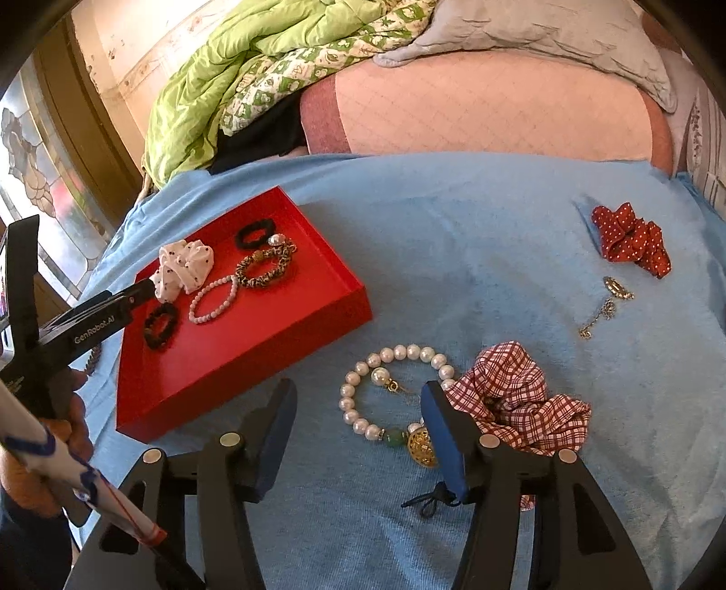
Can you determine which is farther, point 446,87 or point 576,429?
point 446,87

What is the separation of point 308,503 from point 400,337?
0.12m

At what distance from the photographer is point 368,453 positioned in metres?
0.15

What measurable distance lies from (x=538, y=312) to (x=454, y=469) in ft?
0.50

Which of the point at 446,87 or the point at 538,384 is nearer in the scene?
the point at 538,384

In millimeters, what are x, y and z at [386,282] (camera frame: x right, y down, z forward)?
(24, -25, 226)

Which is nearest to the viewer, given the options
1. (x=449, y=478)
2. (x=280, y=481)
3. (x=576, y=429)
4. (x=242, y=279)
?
(x=449, y=478)

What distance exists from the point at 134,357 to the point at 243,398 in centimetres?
15.5

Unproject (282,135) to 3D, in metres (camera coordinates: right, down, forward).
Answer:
(-0.163, -0.384, 0.497)

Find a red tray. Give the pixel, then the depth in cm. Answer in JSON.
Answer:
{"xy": [290, 327], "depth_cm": 17.4}

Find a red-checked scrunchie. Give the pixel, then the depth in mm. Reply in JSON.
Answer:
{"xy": [521, 403], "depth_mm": 118}

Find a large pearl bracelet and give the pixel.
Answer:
(363,395)

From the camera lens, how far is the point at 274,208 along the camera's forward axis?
1.122 feet

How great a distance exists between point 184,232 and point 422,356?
1.361ft

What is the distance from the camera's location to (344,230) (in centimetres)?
28.7

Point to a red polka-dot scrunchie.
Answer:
(630, 238)

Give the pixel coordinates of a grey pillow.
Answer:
(544, 27)

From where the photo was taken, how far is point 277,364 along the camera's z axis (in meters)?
0.19

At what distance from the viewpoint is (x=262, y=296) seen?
0.819 feet

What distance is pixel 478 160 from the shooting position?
1.102 feet

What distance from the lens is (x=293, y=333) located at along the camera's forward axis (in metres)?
0.18

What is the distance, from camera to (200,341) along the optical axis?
0.23 meters
